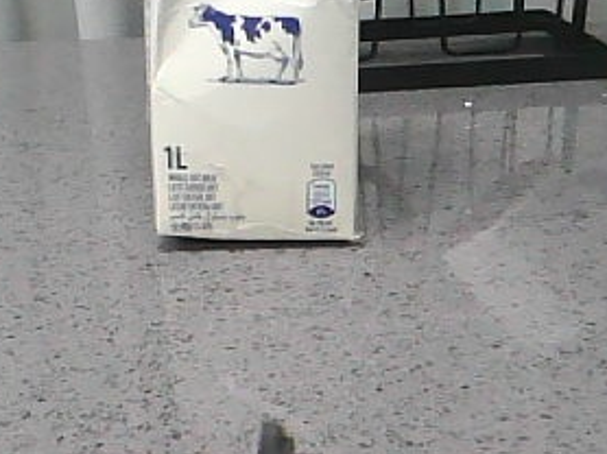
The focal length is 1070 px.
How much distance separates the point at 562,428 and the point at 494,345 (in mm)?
47

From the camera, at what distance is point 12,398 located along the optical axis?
0.980ft

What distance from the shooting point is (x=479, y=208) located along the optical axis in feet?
1.409

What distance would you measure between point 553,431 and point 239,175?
0.504ft

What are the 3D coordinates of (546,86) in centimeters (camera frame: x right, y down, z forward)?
(13.2, -7.6, 59.9)

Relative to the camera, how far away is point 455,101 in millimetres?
576

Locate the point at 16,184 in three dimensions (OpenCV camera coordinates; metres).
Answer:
(-0.127, -0.019, 0.470)

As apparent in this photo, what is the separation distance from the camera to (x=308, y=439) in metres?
0.277

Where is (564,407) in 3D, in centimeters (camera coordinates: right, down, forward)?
(7.0, 4.8, 28.9)

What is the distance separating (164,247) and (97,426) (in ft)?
0.406

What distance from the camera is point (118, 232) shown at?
41.5 centimetres

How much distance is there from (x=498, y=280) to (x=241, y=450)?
130mm

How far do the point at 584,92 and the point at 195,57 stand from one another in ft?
0.931

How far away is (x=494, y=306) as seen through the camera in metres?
0.347

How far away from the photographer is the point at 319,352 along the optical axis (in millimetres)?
320

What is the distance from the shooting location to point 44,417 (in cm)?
28.9

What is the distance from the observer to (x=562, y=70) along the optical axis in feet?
1.996
